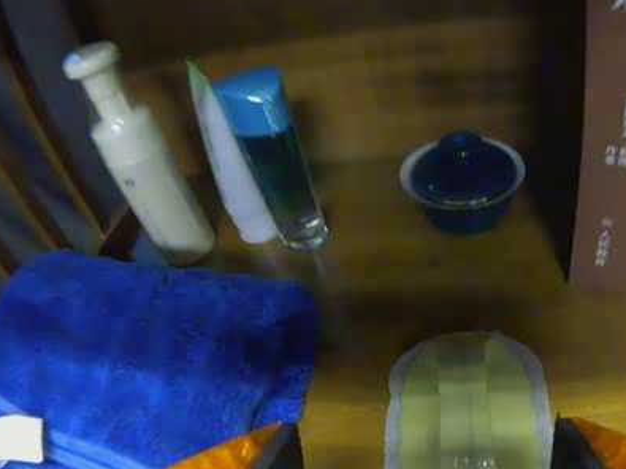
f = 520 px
Can you tell if pixel (x=614, y=160) is more than 30 cm away from the camera? nope
Depth difference? pixel (x=395, y=431) vs. pixel (x=293, y=460). 6.8 cm
Depth reading at pixel (x=100, y=320)? 24.8 cm
Estimate depth: pixel (x=588, y=257). 24.8 cm
pixel (x=195, y=211) or pixel (x=194, y=388) nearer to camera pixel (x=194, y=388)
